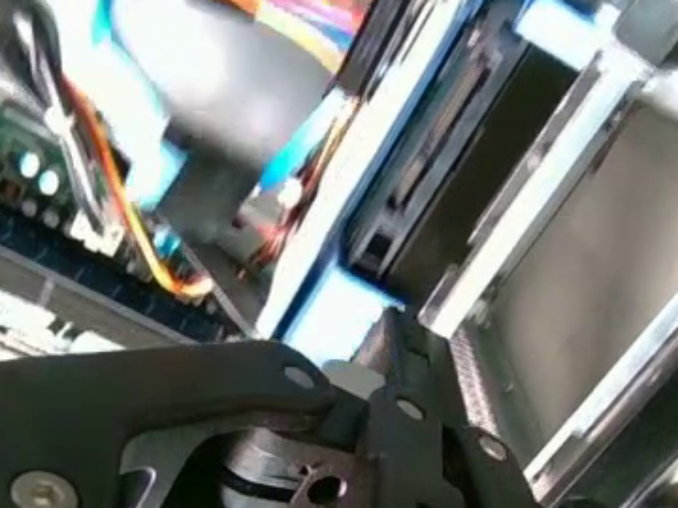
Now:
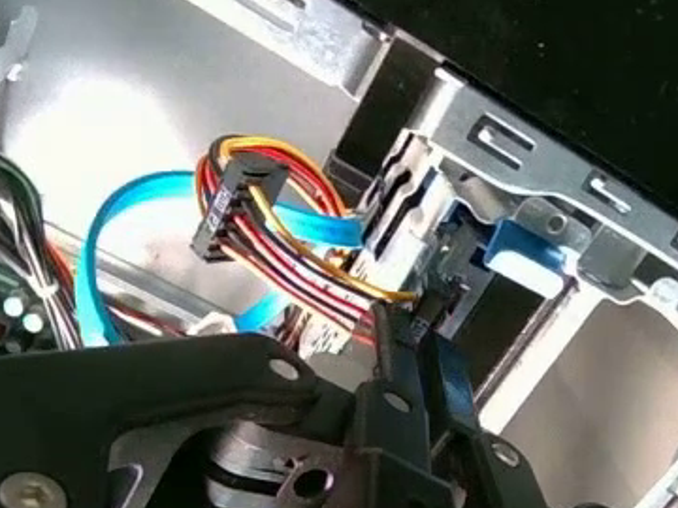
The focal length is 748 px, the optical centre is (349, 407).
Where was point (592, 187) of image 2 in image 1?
out of view
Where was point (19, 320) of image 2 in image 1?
[35, 181]
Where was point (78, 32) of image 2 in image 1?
out of view
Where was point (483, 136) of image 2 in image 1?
out of view
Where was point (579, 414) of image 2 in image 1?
[603, 270]
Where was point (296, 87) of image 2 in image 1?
out of view
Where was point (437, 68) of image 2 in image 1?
out of view
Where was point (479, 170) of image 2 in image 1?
out of view
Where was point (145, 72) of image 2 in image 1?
out of view
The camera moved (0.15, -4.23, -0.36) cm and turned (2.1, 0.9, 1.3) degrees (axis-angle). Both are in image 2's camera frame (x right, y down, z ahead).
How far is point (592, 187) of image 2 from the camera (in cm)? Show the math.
In image 1: out of view, so can't triangulate
Depth: about 13.9 cm
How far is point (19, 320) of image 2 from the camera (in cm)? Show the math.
In image 1: (35, 181)
Lens distortion: small
Without the rotation = (35, 181) rotated by (-2.1, -0.9, -1.3) degrees = (20, 216)
Parallax in y = 216 - 320 = -104 px
Pixels from centre = 216 - 407 = -191 px
Depth = (focal length * move down - pixels from centre * move ahead) / parallax = (748 * (-4.23) - (-191) * (-0.36)) / (-104) = (-3164.04 - 68.76) / (-104) = -3232.8 / (-104) = 31.1 cm
